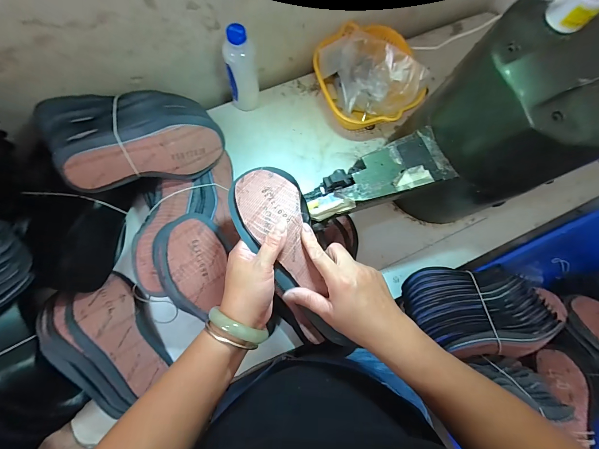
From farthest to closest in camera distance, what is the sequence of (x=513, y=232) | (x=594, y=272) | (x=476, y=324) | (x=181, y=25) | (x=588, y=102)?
1. (x=594, y=272)
2. (x=513, y=232)
3. (x=476, y=324)
4. (x=181, y=25)
5. (x=588, y=102)

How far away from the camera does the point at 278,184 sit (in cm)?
36.6

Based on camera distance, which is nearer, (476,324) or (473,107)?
(473,107)

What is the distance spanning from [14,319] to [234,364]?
410 millimetres

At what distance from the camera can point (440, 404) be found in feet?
0.911

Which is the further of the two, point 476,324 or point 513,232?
point 513,232

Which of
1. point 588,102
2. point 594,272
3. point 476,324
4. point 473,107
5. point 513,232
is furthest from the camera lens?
point 594,272

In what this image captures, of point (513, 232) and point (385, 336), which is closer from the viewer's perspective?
point (385, 336)

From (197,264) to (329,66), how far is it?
0.453 metres

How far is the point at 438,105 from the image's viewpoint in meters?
0.410

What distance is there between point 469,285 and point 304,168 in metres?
0.385

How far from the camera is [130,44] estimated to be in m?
0.427

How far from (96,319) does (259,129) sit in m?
0.460

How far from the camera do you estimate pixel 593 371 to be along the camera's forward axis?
584 mm

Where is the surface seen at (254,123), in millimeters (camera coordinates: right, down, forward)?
(-97, -218, 603)

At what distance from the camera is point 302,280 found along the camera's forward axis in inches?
13.36

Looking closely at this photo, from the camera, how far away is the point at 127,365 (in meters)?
0.457

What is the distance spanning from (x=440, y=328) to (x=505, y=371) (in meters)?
0.134

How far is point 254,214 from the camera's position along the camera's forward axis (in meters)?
0.338

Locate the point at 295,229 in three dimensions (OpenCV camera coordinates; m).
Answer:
(-0.005, 0.006, 0.342)

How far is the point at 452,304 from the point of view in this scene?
1.671 feet

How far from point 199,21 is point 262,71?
17.1 centimetres

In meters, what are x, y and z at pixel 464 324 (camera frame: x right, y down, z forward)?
(0.291, 0.177, 0.494)
